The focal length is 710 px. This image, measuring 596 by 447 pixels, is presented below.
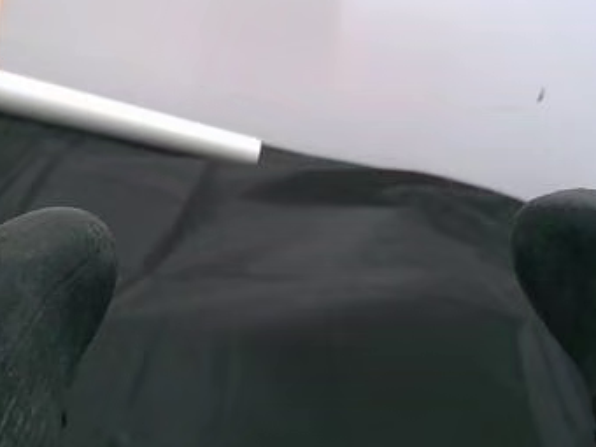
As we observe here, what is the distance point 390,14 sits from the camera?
2.011 feet

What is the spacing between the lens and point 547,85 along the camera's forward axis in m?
0.627

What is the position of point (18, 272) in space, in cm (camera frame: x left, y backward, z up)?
(2.9, -7.3, -0.5)

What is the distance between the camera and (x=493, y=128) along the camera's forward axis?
0.637 meters

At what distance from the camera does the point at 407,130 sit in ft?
2.081

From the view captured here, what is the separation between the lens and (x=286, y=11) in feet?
2.014

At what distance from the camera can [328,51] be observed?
0.620 metres

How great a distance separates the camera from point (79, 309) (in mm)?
82

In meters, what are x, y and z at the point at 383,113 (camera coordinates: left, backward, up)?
(-0.075, -0.631, 0.099)

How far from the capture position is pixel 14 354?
0.067 m

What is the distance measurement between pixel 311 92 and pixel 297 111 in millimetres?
21

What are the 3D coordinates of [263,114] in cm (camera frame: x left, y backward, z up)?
(3.1, -62.7, 9.8)

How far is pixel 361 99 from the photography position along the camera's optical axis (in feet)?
2.062
